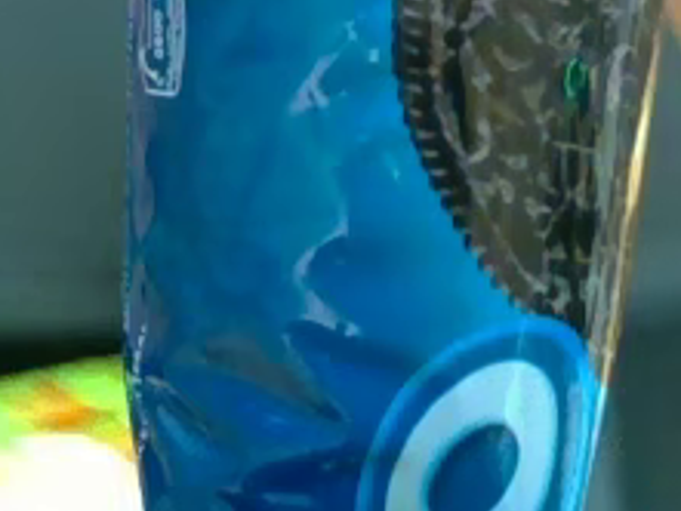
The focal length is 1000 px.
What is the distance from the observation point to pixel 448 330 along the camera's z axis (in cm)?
6.5

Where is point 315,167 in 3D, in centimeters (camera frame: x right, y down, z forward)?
(-0.2, -0.6, 6.4)

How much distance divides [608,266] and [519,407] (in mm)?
13

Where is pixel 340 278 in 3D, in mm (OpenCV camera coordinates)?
(0, 1, 65)

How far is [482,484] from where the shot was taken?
67 millimetres

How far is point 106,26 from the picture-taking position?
0.270m

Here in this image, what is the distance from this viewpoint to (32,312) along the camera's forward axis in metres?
0.254

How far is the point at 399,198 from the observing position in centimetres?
6.4

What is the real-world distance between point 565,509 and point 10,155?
0.708 ft

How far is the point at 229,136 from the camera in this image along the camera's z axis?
66mm

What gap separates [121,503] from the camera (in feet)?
0.789

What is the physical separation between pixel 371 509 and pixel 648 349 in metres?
0.207

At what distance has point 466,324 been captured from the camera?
65 millimetres

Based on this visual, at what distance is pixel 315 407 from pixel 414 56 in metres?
0.024

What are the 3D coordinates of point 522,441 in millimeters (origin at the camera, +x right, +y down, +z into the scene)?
(12, 13, 67)

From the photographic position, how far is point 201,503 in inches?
2.80
